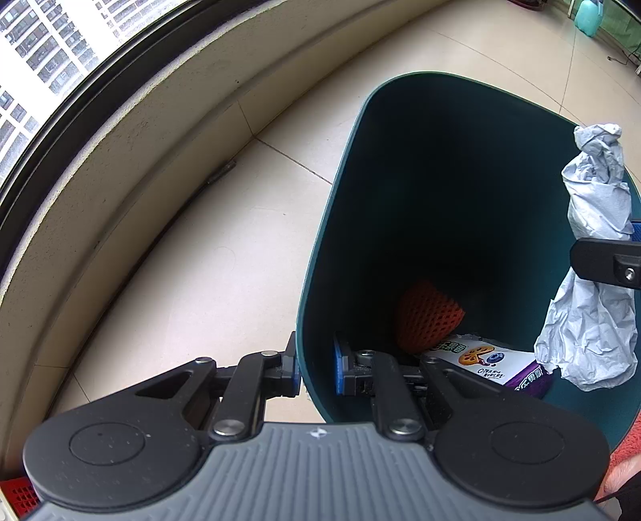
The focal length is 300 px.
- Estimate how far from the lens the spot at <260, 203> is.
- Approx. 40.4 centimeters.
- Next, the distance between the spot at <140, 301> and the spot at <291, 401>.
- Approx. 25.9 centimeters.
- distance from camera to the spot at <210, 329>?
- Approx. 36.3 centimeters.
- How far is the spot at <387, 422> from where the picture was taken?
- Approx. 6.0 centimeters.
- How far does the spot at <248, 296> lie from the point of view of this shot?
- Approx. 37.1 centimeters.
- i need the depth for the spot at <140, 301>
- Approx. 37.9 centimeters.
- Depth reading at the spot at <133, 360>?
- Approx. 35.6 centimeters.
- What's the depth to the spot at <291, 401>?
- Approx. 33.0 centimeters.
